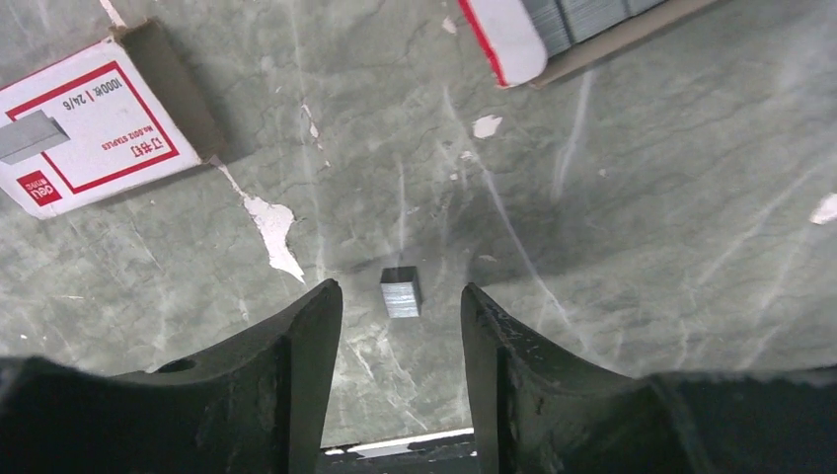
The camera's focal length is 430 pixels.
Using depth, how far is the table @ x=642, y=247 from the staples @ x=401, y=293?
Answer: About 83 millimetres.
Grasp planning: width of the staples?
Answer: About 15 millimetres.
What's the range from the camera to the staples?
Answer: About 154 millimetres.
